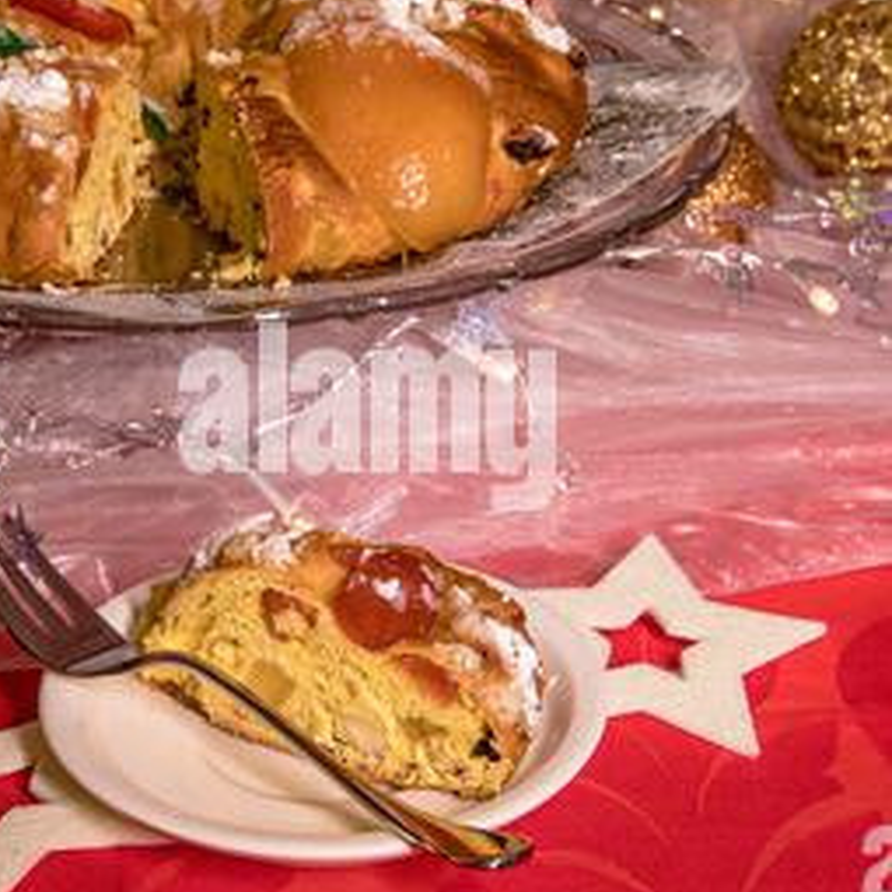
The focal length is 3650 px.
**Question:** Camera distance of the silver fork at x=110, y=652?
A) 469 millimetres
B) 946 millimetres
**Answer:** B

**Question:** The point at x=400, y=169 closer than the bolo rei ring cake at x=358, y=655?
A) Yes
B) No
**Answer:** B

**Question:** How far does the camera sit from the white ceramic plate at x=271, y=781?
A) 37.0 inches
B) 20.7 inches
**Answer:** A

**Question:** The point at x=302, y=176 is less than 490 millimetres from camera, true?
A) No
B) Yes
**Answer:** A

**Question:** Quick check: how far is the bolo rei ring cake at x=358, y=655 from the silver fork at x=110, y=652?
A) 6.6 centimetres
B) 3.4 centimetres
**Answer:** A

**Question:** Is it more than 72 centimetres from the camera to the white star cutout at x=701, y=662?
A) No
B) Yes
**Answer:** B

